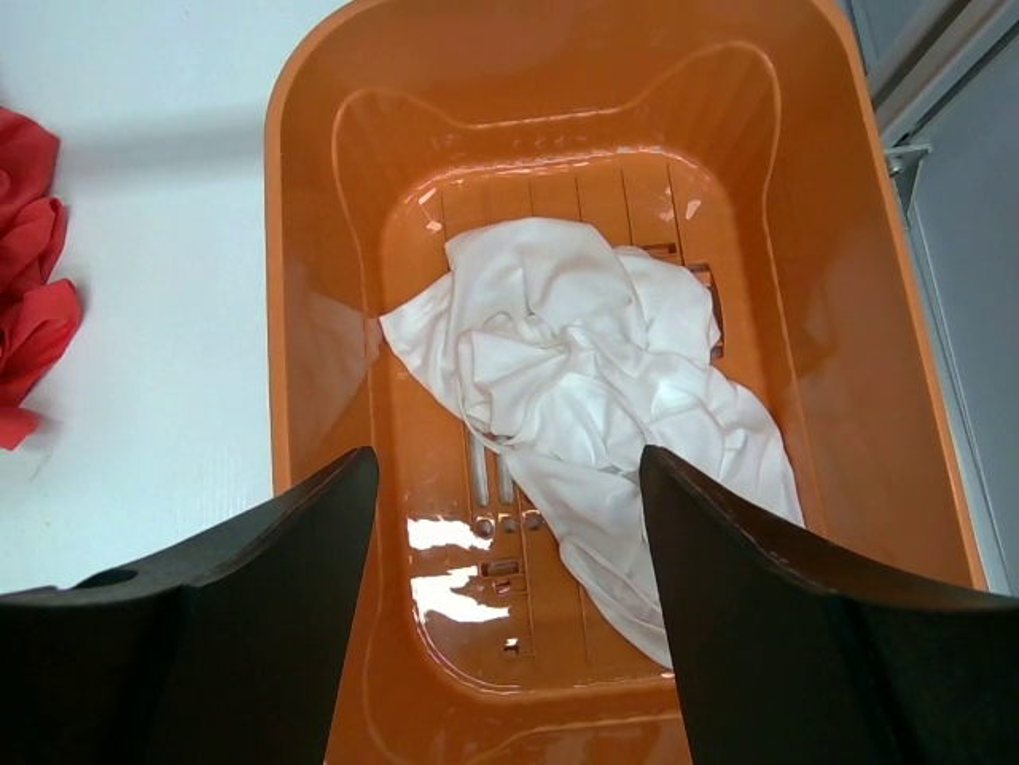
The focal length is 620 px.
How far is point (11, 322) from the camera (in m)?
0.426
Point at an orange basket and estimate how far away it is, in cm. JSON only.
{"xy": [303, 319], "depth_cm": 28.6}
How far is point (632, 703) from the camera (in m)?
0.352
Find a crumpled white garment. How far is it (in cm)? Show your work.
Position in the image: (589, 399)
Opposite edges: (519, 485), (717, 327)
Size in the image = sqrt((717 - 519)^2 + (485 - 327)^2) = 253 px
Physical size: about 15.9 cm
Depth = focal length * physical size / size in the image = 620 * 15.9 / 253 = 39.0 cm
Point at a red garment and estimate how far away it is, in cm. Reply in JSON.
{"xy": [32, 271], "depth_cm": 44.9}
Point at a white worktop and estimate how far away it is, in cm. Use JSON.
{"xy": [144, 399], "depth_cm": 44.1}
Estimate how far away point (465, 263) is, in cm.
40.6
